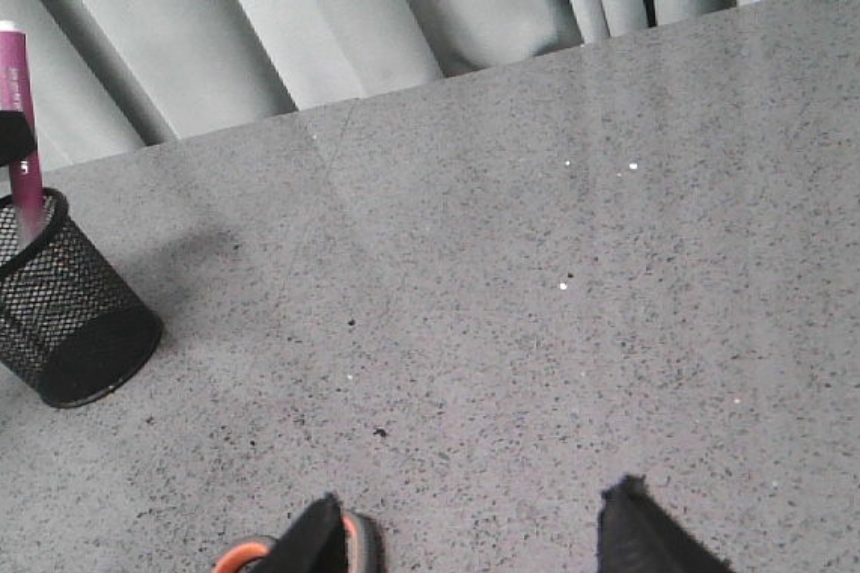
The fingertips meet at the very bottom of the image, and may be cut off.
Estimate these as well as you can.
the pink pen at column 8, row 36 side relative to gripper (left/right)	Left
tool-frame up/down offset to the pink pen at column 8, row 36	Up by 0.086 m
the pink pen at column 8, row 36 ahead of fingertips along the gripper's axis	0.330 m
